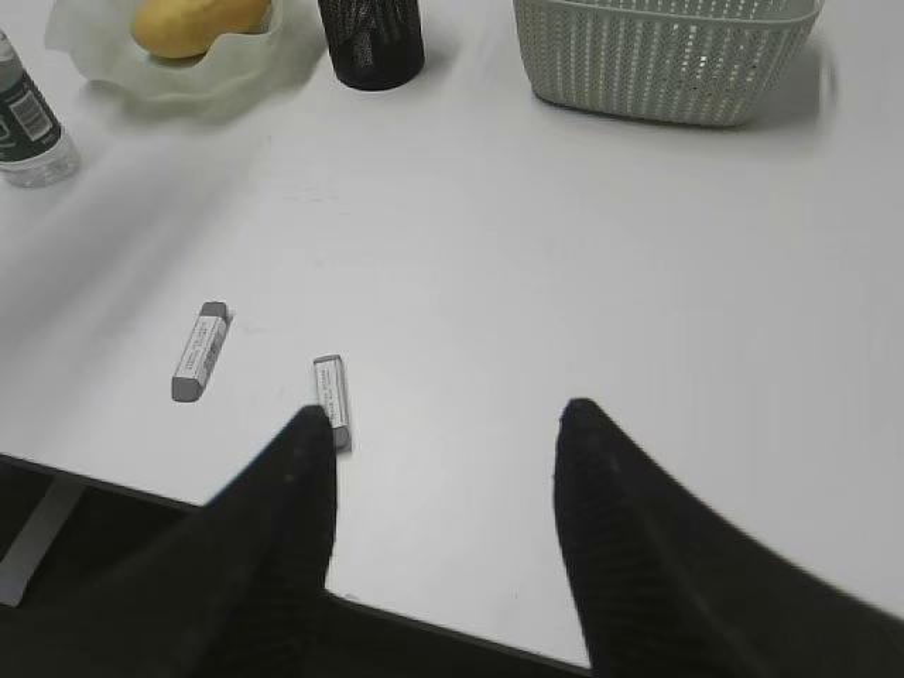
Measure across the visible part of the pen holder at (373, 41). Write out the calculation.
Real span ≈ 7.4 cm
Edges: (328, 45), (423, 45)
Span in pixels = 423 - 328 = 95 px
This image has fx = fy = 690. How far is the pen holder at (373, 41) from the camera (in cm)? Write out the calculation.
Depth = focal length · real span / span in pixels = 690 · 7.4 / 95 = 53.7 cm
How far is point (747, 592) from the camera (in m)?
0.068
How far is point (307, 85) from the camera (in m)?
0.566
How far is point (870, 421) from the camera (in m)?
0.355
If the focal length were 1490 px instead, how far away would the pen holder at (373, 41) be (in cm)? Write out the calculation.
Depth = focal length · real span / span in pixels = 1490 · 7.4 / 95 = 116.1 cm
